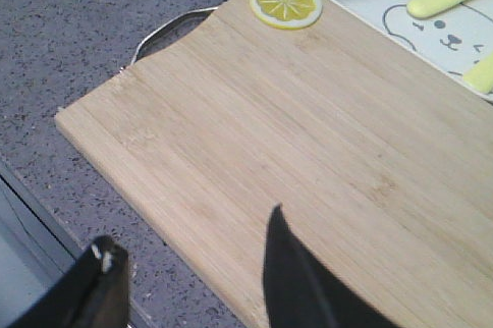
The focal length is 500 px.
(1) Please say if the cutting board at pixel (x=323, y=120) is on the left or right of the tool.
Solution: Easy: right.
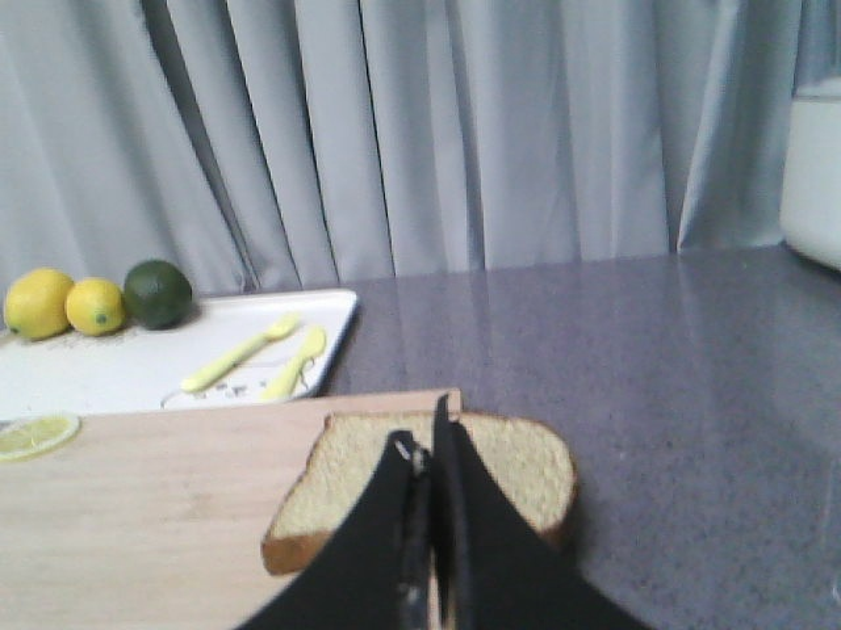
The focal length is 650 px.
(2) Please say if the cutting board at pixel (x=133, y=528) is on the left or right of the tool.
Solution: Easy: left.
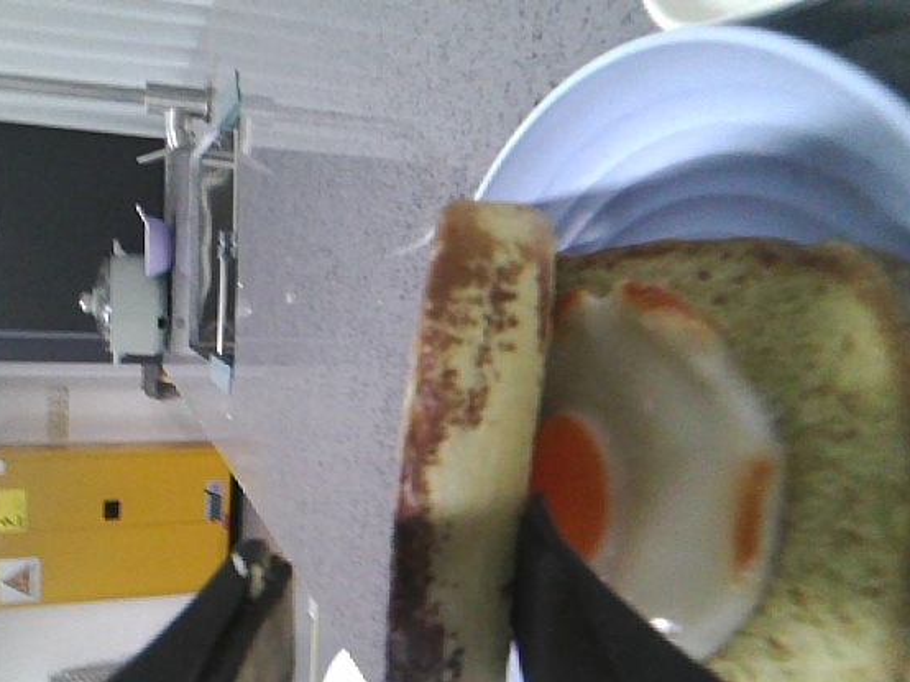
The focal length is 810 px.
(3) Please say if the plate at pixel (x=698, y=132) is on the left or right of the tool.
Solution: Easy: right.
